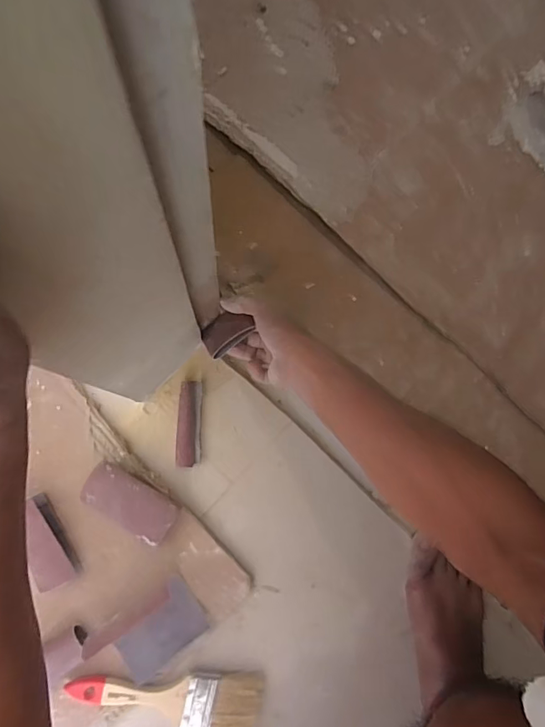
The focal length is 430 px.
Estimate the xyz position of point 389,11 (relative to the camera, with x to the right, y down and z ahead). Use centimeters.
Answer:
(16.5, -49.2, 63.6)

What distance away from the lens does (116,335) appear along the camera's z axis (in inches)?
11.49

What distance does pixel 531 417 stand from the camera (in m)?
0.565

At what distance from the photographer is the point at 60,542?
46.6 cm

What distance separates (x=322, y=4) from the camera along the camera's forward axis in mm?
624

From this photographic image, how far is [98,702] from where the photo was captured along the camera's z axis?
0.443 meters

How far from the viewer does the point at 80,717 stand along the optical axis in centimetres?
45.1

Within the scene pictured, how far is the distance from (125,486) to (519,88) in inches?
29.30

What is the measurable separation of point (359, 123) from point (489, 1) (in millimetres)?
274

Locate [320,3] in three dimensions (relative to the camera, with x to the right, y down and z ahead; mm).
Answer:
(67, -489, 622)

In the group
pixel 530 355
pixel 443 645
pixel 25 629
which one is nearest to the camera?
pixel 25 629

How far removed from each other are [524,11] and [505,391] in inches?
20.96

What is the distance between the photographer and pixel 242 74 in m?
0.587

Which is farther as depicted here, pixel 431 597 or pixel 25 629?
pixel 431 597

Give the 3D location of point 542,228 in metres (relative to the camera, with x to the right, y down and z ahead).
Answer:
(0.372, -0.184, 0.597)

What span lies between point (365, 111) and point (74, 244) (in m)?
0.547

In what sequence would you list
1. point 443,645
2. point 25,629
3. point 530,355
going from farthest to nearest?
point 530,355
point 443,645
point 25,629

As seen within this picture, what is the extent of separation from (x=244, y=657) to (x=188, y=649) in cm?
6.6

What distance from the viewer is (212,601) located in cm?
48.4

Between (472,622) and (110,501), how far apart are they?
0.433 m

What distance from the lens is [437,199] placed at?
1.919 ft

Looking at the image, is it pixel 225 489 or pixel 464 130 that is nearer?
pixel 225 489
